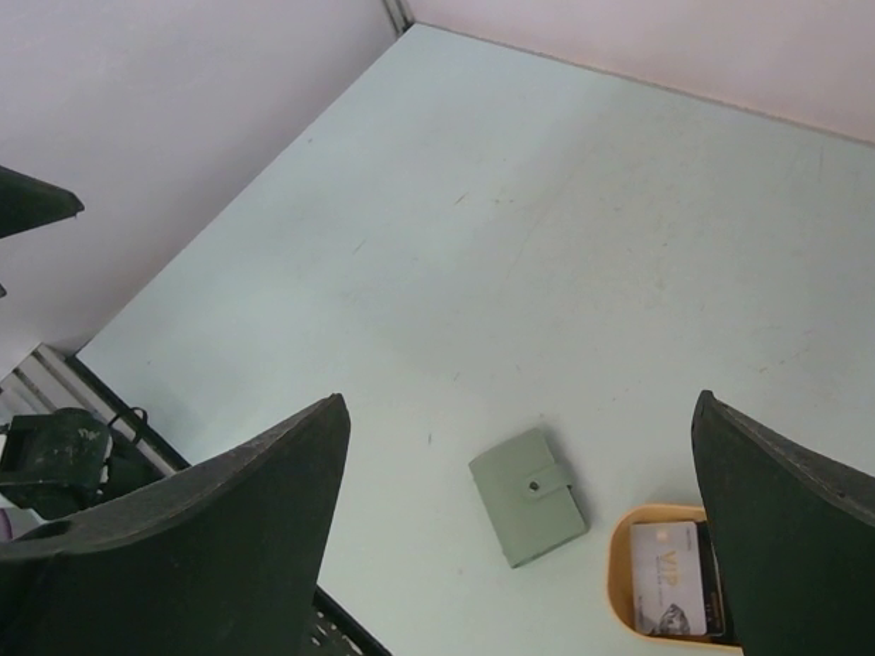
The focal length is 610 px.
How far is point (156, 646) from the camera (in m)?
0.071
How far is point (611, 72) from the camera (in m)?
0.823
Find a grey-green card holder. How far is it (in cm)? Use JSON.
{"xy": [522, 479], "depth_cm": 54.5}
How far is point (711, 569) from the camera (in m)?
0.484
